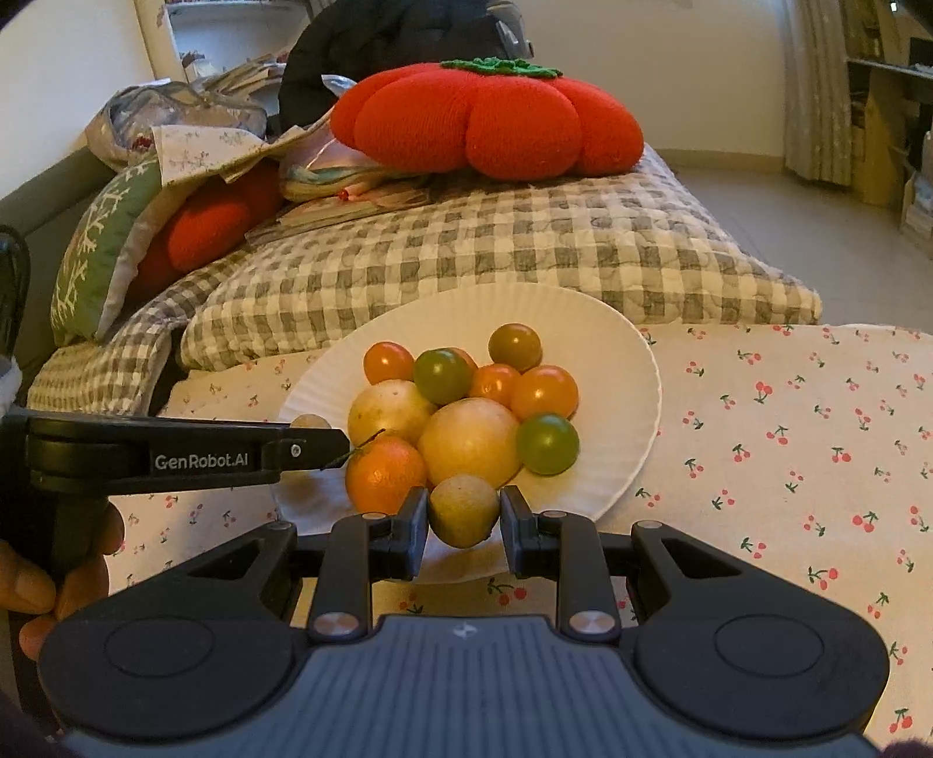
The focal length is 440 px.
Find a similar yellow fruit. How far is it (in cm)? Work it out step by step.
Pixel: (471, 435)
Edges: (418, 443), (516, 443)
Apparent size = 516 - 418 = 98 px
Actual size ~ 4.5 cm
Depth = focal length * actual size / apparent size = 440 * 4.5 / 98 = 20.2 cm
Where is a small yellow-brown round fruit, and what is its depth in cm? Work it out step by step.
Pixel: (465, 504)
Edges: (464, 474), (464, 548)
Apparent size = 548 - 474 = 74 px
Actual size ~ 2.4 cm
Depth = focal length * actual size / apparent size = 440 * 2.4 / 74 = 14.3 cm
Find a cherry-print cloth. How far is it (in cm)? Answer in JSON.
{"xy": [792, 456], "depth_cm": 18.8}
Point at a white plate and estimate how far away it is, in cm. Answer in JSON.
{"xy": [588, 338], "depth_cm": 24.0}
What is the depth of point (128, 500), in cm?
28.9
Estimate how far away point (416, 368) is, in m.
0.229
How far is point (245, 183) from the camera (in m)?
0.521
